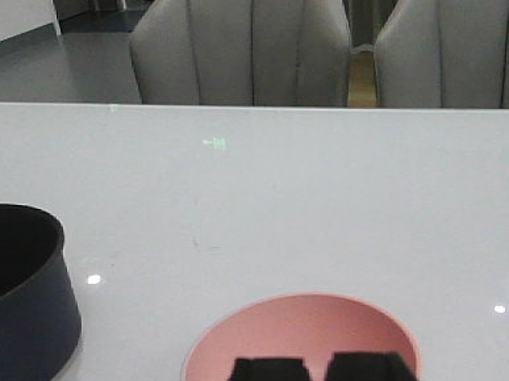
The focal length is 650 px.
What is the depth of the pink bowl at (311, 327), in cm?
39.3
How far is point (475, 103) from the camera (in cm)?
126.6
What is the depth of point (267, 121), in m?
0.897
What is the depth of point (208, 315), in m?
0.516
